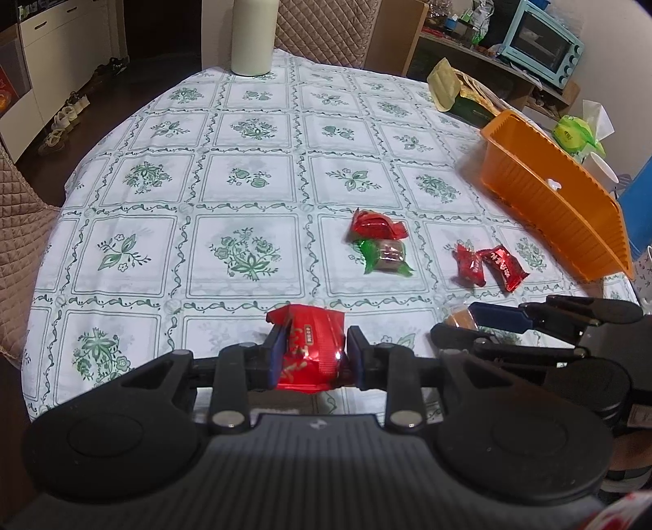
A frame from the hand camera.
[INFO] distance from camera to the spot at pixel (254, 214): 25 centimeters
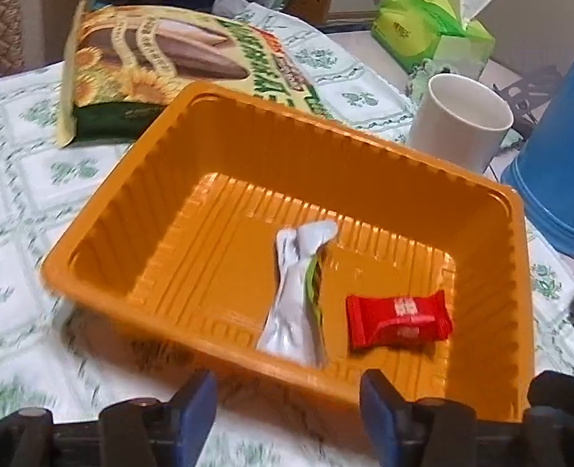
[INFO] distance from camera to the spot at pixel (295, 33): 60 centimeters
